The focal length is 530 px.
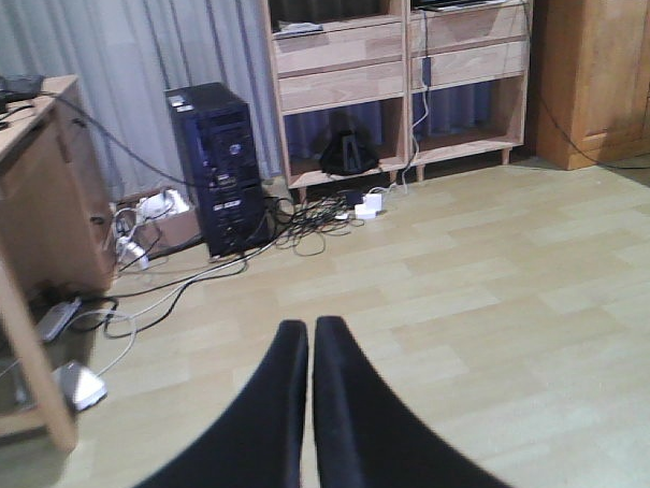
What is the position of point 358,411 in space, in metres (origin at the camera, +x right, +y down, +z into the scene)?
(0.005, 0.025, 0.081)

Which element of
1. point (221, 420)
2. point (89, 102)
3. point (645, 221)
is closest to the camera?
point (221, 420)

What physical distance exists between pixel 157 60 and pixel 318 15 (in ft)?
2.550

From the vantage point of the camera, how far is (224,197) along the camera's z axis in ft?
6.643

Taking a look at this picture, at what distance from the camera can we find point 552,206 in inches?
87.91

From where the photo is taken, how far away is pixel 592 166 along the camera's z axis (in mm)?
2566

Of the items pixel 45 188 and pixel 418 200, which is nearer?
pixel 45 188

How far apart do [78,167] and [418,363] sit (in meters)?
1.326

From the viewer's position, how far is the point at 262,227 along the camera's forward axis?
7.019 ft

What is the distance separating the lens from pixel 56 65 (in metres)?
2.334

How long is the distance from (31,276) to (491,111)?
2280mm

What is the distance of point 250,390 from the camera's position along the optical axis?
88 millimetres

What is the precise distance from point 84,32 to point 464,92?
187.3 centimetres

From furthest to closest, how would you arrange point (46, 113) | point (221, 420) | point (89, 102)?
1. point (89, 102)
2. point (46, 113)
3. point (221, 420)

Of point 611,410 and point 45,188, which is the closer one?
point 611,410

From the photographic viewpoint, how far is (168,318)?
5.832 ft

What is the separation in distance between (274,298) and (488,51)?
4.807 ft

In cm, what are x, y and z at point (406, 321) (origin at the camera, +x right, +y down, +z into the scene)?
(24.8, 23.7, 164.1)

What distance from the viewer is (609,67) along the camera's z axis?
2350mm

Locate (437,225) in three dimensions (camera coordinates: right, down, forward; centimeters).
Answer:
(46.0, -7.7, 218.5)

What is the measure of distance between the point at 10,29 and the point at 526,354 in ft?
7.793

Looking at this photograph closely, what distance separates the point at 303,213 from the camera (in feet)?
7.865

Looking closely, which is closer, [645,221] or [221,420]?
[221,420]
